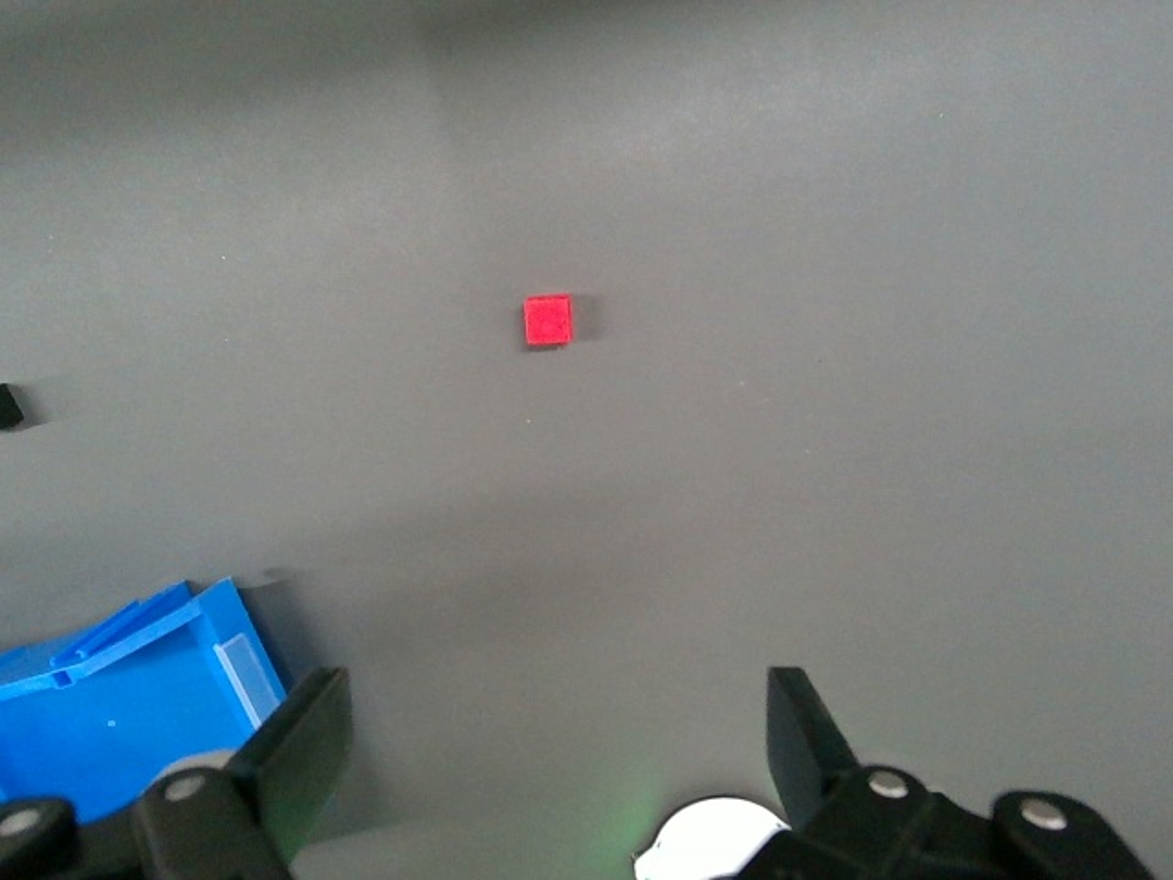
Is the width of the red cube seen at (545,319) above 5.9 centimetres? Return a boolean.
False
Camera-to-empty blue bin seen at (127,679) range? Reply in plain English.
It's about 70.3 centimetres away.
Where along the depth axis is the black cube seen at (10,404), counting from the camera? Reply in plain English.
63.5 centimetres from the camera.
